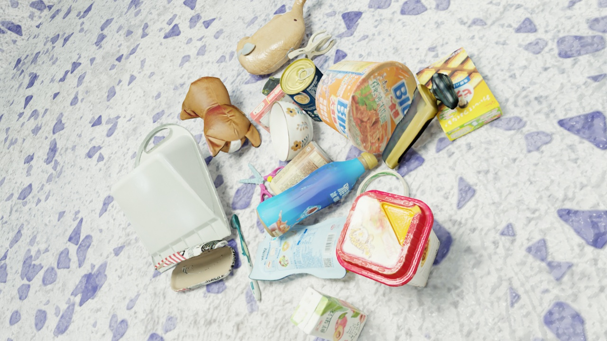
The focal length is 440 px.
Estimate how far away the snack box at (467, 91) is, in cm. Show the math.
Edge pixels: (441, 59), (477, 128)
Physical span ≈ 12.6 cm
Span in pixels = √((477 − 441)² + (128 − 59)²) = 78 px
Depth = focal length × physical span / span in pixels = 440 × 12.6 / 78 = 71.1 cm
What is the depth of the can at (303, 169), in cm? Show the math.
Edge pixels: (269, 185), (323, 150)
Physical span ≈ 11.8 cm
Span in pixels = √((323 − 269)² + (185 − 150)²) = 64 px
Depth = focal length × physical span / span in pixels = 440 × 11.8 / 64 = 81.1 cm
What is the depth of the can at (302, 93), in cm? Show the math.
Edge pixels: (311, 60), (311, 118)
Physical span ≈ 11.1 cm
Span in pixels = 118 − 60 = 58 px
Depth = focal length × physical span / span in pixels = 440 × 11.1 / 58 = 84.2 cm
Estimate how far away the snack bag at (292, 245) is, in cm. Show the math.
Edge pixels: (249, 276), (346, 272)
Physical span ≈ 16.3 cm
Span in pixels = √((346 − 249)² + (276 − 272)²) = 97 px
Depth = focal length × physical span / span in pixels = 440 × 16.3 / 97 = 73.9 cm
